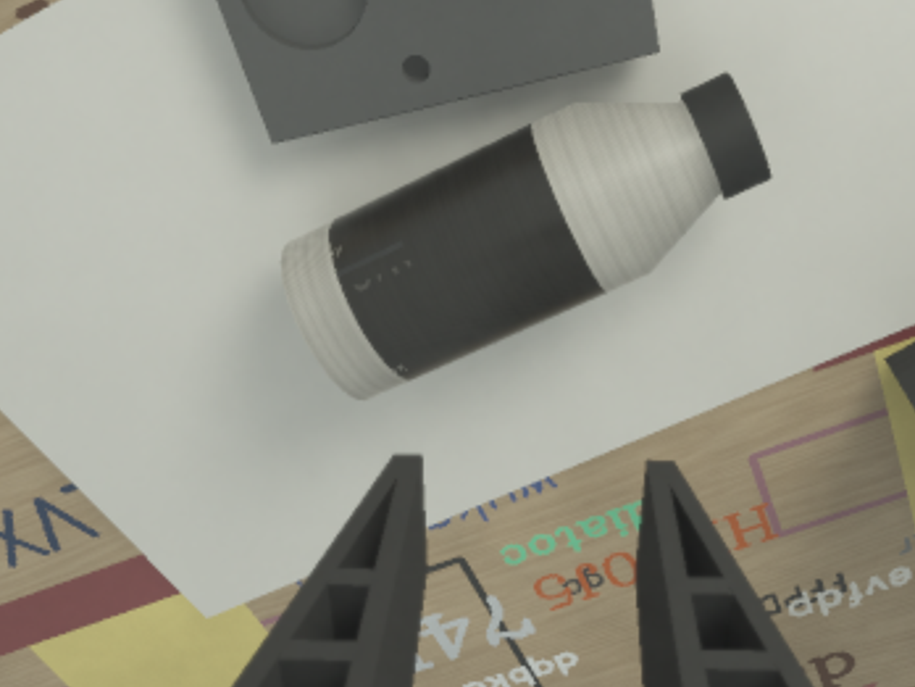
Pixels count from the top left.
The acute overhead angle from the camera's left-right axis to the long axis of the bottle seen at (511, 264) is 28 deg.
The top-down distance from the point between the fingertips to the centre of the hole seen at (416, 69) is 2 cm.
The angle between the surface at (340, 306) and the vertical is 60 deg.
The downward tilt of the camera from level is 58 deg.
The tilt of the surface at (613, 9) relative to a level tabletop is 0 deg.
